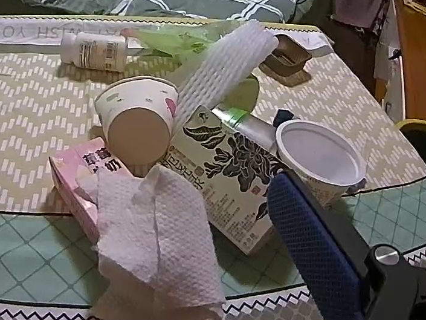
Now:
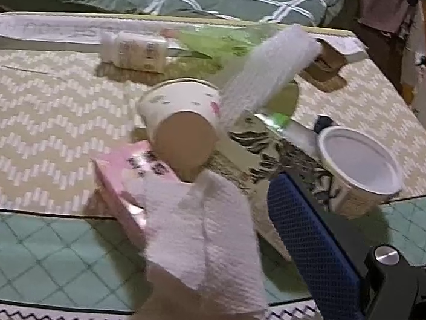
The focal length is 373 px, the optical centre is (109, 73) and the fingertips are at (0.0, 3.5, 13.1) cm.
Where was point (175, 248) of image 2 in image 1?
[127, 242]
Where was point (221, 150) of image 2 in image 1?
[176, 146]
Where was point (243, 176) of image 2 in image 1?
[198, 171]
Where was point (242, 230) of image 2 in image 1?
[195, 223]
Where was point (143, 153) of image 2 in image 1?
[97, 150]
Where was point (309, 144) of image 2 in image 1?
[268, 138]
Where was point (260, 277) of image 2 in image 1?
[215, 271]
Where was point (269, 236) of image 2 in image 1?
[226, 230]
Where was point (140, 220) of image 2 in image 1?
[93, 215]
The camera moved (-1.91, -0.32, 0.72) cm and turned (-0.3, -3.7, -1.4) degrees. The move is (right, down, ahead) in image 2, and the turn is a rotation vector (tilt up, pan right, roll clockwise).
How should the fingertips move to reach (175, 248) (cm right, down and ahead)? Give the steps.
Same point in image 1: (127, 242)
Lens distortion: too large to triangulate
Depth by eye ≈ 21.9 cm
Right of the camera ≈ 4.2 cm
Down from the camera ≈ 11.2 cm
From the fingertips = (right, down, depth) − fingertips = (4.2, 11.2, 21.9) − (0.0, 3.5, 13.1) = (4.2, 7.7, 8.8) cm
If I closed now, would that point be between the fingertips? no
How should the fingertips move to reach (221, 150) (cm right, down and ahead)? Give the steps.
Same point in image 1: (176, 146)
Lens distortion: too large to triangulate
Depth by eye ≈ 30.6 cm
Right of the camera ≈ 9.6 cm
Down from the camera ≈ 6.6 cm
From the fingertips = (right, down, depth) − fingertips = (9.6, 6.6, 30.6) − (0.0, 3.5, 13.1) = (9.6, 3.1, 17.5) cm
If I closed now, would that point be between the fingertips? no
